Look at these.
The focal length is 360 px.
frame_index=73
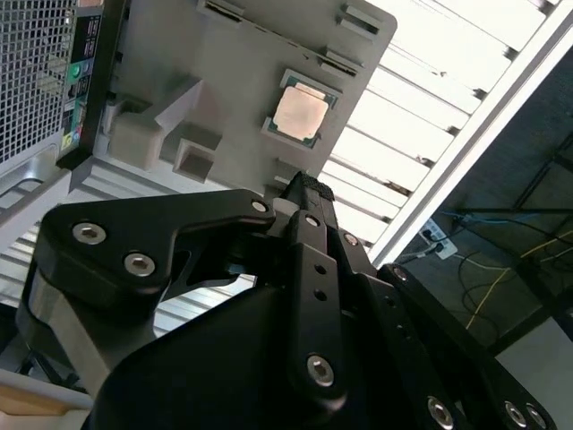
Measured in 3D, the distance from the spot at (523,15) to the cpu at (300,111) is 20 centimetres.
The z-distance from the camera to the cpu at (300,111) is 33 centimetres.
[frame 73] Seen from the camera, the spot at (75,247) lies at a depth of 7 centimetres.
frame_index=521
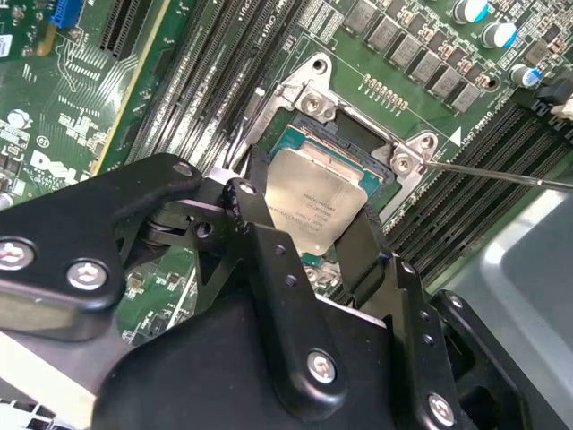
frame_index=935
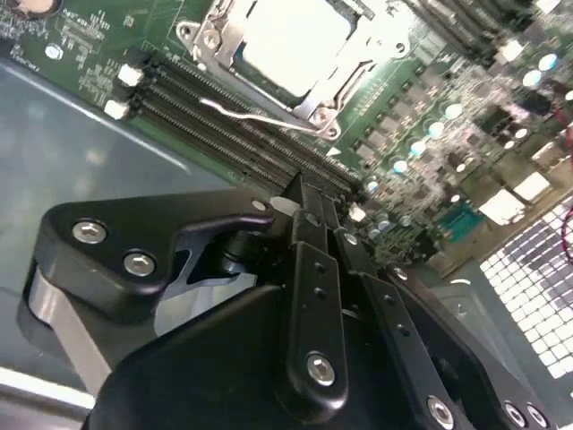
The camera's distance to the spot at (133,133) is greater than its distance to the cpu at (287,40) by 3 centimetres.
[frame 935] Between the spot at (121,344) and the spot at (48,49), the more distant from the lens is the spot at (48,49).
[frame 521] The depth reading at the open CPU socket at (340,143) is 15 centimetres.
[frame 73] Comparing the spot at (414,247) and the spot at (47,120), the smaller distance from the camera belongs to the spot at (47,120).
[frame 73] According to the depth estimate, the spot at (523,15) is 30 centimetres from the camera.
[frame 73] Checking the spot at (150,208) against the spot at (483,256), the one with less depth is the spot at (150,208).
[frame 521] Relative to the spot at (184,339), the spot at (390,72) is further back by 7 centimetres.
